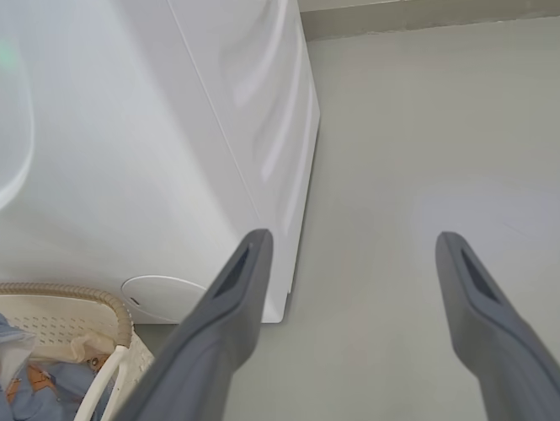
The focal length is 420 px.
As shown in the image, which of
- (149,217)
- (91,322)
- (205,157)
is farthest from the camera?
(91,322)

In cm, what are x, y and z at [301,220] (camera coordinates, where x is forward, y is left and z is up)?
(57.0, -3.0, -1.4)

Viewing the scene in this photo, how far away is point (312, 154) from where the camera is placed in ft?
2.148

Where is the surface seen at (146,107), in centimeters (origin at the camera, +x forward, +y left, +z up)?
(27.1, 8.3, 6.4)

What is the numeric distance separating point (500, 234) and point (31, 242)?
19.81 inches

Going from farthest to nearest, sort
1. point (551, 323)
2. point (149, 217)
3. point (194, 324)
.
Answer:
point (551, 323)
point (149, 217)
point (194, 324)

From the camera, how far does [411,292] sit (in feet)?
1.559

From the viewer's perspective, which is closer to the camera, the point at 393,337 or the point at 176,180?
the point at 176,180

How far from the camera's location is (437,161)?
0.604 metres

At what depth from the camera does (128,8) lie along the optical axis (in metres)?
0.231

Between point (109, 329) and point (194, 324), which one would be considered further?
point (109, 329)

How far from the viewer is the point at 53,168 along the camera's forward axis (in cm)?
33.1

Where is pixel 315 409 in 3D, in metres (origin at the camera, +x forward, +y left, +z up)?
(0.421, -0.036, -0.192)

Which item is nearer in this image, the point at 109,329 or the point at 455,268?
the point at 455,268

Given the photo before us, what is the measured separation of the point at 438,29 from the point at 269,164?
66.9cm

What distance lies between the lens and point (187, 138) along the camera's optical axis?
0.955ft

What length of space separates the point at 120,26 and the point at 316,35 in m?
0.791

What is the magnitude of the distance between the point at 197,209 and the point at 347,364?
23.1 cm

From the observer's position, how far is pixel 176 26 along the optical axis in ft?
0.901

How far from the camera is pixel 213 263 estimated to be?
15.60 inches

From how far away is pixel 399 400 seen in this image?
403 mm

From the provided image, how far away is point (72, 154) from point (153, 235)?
96 mm

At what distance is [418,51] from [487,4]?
0.609 feet
